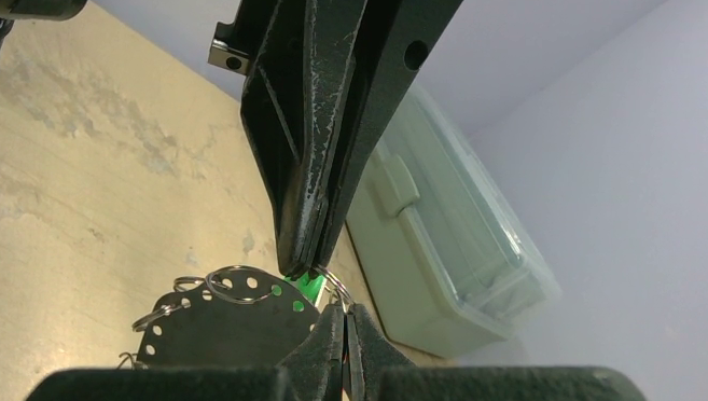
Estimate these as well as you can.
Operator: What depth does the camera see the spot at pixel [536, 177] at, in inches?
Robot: roughly 34.1 in
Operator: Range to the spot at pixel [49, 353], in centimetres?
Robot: roughly 27.6 cm
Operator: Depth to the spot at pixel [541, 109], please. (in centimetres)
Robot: roughly 91.9 cm
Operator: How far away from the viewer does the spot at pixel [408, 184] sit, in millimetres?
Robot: roughly 677 mm
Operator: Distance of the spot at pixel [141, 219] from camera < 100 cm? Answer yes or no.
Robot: yes
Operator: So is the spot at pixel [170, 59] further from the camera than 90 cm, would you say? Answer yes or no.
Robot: no
